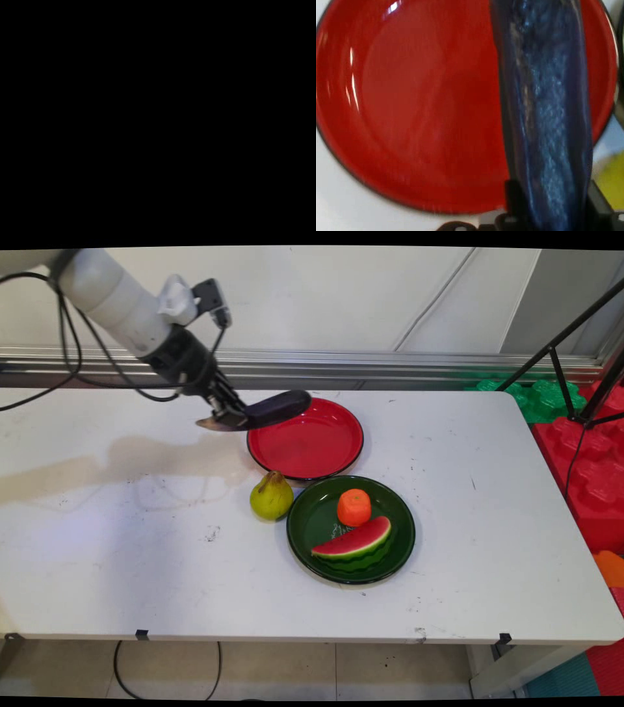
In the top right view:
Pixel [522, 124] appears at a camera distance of 15.9 cm.
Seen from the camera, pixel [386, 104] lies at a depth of 38.0 cm.
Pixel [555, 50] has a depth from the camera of 15.5 cm.
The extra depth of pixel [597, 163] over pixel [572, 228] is 19.6 cm.
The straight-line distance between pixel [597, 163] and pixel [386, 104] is 18.1 cm.
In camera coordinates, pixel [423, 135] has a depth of 37.2 cm.
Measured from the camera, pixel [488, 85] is 37.9 cm away.
